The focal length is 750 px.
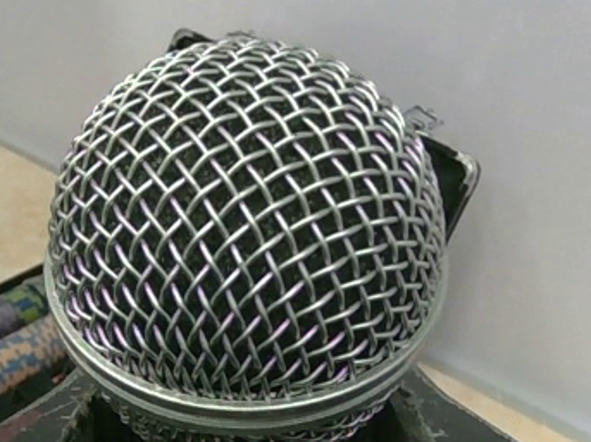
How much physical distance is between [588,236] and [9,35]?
651 millimetres

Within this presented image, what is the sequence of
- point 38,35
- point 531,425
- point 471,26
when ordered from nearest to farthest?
point 471,26 → point 531,425 → point 38,35

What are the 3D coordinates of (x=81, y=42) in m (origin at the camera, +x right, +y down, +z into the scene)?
(-0.229, -0.191, 0.796)

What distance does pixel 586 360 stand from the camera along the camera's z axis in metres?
0.653

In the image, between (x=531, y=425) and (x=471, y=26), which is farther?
(x=531, y=425)

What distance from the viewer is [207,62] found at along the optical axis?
0.095m

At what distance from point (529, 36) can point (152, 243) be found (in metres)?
0.546

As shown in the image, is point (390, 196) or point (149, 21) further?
point (149, 21)

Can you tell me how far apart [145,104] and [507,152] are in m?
0.560

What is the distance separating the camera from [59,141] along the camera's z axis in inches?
34.35

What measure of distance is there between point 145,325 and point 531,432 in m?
0.623

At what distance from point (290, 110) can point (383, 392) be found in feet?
0.119

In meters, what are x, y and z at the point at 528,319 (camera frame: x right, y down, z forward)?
(0.207, 0.088, 0.666)

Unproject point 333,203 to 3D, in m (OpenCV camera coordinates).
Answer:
(0.004, -0.002, 0.086)

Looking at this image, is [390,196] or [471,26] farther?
[471,26]

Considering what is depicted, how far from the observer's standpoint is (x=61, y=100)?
845 mm

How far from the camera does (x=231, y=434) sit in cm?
9.1

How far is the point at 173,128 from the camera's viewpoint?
0.291 ft

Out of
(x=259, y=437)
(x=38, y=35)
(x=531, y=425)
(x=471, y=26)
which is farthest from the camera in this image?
(x=38, y=35)

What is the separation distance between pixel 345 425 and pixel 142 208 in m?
0.036

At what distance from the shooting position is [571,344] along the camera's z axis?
654 millimetres

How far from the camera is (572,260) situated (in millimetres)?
626

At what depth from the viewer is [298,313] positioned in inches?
3.31
